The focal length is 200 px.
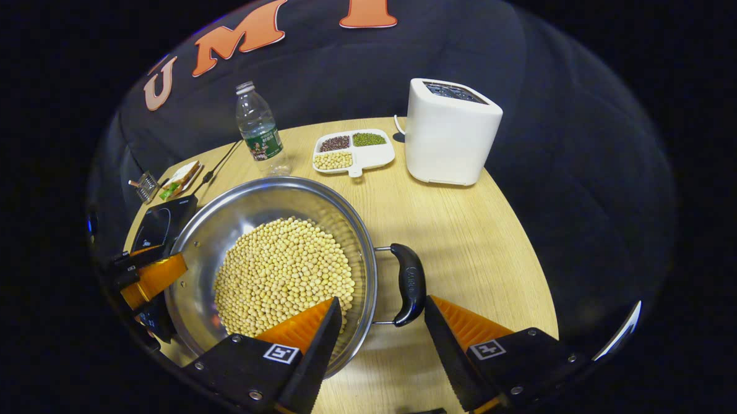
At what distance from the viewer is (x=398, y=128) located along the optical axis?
1.474ft

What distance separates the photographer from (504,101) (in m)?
0.448

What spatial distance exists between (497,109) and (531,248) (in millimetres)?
225

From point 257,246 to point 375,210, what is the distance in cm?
17.0

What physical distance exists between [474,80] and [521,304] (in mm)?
646

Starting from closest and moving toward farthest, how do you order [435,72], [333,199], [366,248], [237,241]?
[366,248], [333,199], [237,241], [435,72]

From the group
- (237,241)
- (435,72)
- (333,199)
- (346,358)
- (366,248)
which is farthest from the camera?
(435,72)

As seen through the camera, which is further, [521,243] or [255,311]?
[521,243]

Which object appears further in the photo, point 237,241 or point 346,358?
point 237,241

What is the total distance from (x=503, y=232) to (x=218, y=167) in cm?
64.8

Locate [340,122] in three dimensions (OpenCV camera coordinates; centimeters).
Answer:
(-8.4, -27.9, 52.6)

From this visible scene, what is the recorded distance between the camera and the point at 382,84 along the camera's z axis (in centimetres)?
46.9

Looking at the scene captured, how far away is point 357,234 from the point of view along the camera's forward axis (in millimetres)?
162

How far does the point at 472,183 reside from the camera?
0.946ft

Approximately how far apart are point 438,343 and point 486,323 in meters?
0.033

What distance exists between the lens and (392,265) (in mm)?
212

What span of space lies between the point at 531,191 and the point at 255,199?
2.738ft

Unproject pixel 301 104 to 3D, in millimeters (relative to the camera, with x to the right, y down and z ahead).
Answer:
(-210, -360, 508)

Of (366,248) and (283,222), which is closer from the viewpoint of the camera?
(366,248)

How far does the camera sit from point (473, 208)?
0.265 m

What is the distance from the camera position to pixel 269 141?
0.281m

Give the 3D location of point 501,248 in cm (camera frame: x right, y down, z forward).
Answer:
(17.5, 6.0, 21.3)

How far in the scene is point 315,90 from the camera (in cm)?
47.5
